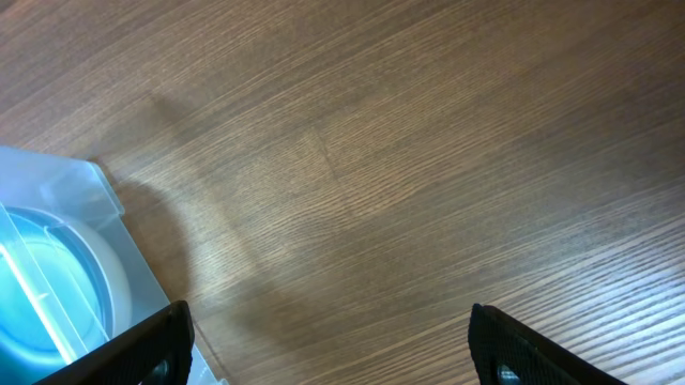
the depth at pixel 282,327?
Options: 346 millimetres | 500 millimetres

346 millimetres

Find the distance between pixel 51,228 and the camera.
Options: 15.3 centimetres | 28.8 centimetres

28.8 centimetres

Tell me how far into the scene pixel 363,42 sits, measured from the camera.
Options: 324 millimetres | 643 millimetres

324 millimetres

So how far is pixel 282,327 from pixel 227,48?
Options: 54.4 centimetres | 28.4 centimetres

28.4 centimetres

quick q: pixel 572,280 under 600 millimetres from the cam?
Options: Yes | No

Yes

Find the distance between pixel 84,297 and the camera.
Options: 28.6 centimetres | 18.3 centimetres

28.6 centimetres

